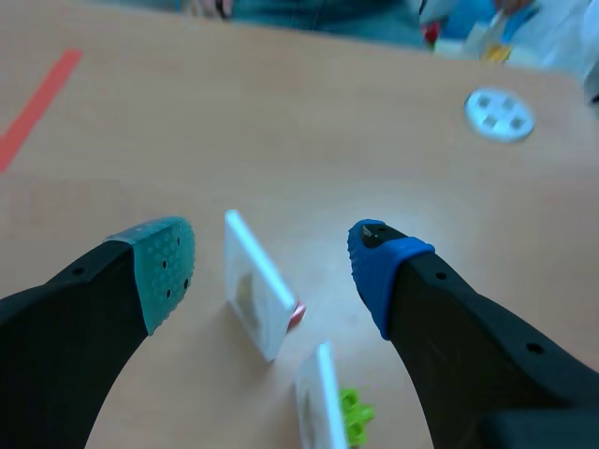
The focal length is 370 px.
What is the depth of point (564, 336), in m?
0.288
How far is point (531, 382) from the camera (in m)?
0.060
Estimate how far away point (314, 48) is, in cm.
44.9
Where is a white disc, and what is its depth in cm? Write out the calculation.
Position in the image: (498, 114)
Edges: (464, 103), (533, 126)
Span in the image = sqrt((533 - 464)^2 + (126 - 103)^2) = 73 px
Real span: about 8.1 cm
Distance from the camera = focal length * real span / span in the image = 370 * 8.1 / 73 = 41.1 cm
